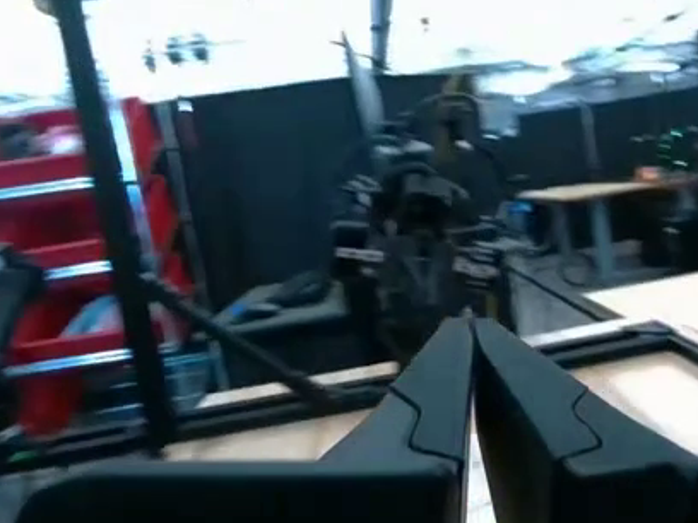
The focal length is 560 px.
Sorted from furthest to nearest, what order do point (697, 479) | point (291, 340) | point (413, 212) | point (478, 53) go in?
1. point (478, 53)
2. point (291, 340)
3. point (413, 212)
4. point (697, 479)

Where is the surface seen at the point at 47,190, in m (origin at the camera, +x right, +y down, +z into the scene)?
(-1.329, -0.318, 2.639)

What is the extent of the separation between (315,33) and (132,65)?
1.072 metres

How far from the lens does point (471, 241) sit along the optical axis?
596mm

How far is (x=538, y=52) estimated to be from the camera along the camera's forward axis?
14.350 ft

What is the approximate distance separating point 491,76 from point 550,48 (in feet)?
1.723

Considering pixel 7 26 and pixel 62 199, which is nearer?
pixel 62 199

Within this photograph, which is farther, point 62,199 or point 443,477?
point 62,199

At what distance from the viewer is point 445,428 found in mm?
63

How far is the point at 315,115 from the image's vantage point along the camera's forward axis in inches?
110.11

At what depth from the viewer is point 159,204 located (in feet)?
9.558

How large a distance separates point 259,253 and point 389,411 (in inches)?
114.95

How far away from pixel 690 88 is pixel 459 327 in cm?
517.9

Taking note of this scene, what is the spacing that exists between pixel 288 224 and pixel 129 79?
4.330ft

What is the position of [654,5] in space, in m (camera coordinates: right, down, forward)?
(2.473, -2.079, 4.149)

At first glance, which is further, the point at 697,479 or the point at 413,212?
the point at 413,212

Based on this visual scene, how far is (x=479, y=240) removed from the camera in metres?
0.595

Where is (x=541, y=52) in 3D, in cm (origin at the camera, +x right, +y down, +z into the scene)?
(159.0, -173.3, 437.0)

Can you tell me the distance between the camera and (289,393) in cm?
89.0

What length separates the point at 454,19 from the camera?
4.404 m

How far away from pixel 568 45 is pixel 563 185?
1.154 m

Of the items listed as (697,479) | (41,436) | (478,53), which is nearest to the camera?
(697,479)

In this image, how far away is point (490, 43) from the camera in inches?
173.63
